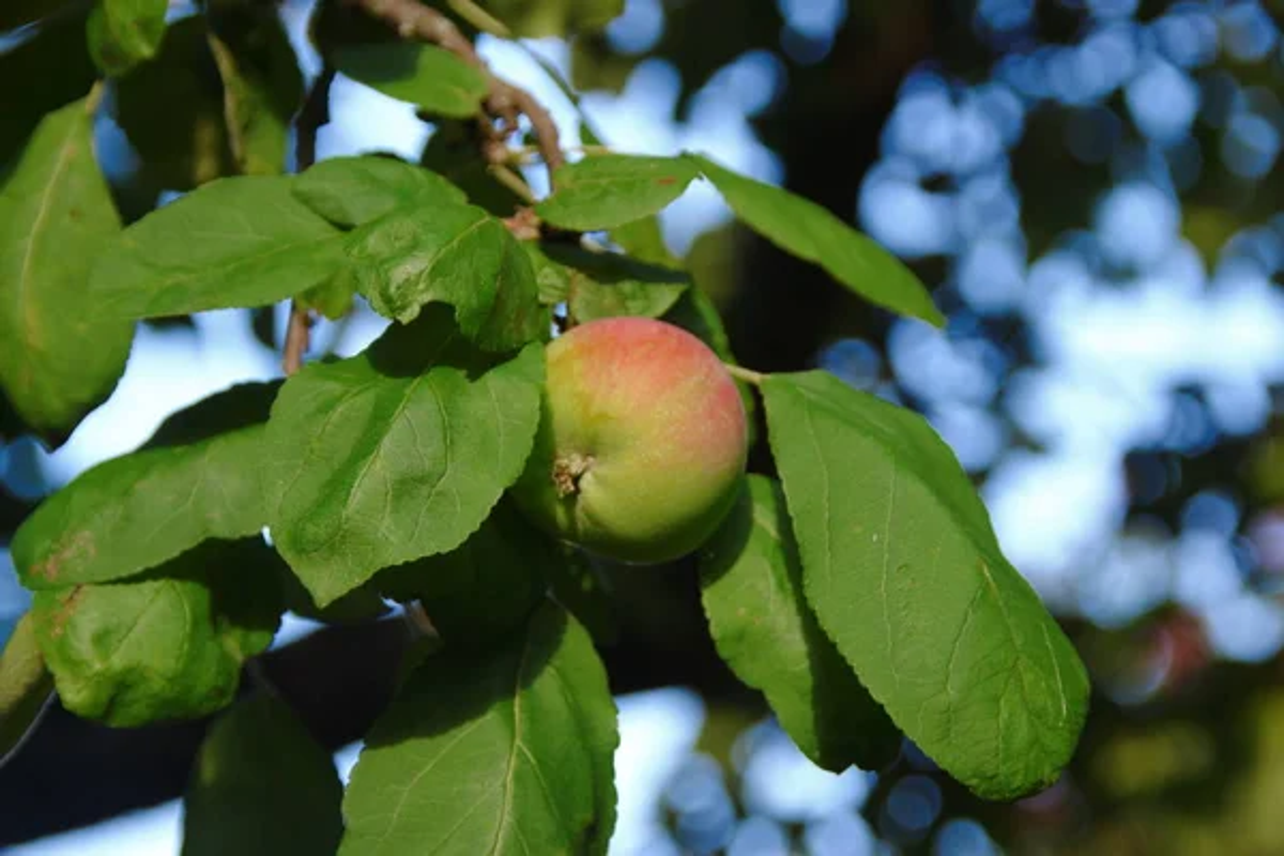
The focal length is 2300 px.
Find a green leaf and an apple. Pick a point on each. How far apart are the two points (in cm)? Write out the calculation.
Green leaf: pixel (921, 587), depth ≈ 46.6 cm
Apple: pixel (634, 441), depth ≈ 48.3 cm
Difference in the image plane ≈ 6.5 cm
Depth difference = 48.3 − 46.6 = 1.7 cm
Distance = √(difference in the image plane² + depth difference²) = √(6.5² + 1.7²) = 6.7 cm
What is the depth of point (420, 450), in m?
0.444
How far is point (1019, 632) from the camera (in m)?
0.464
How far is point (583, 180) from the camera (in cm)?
50.3
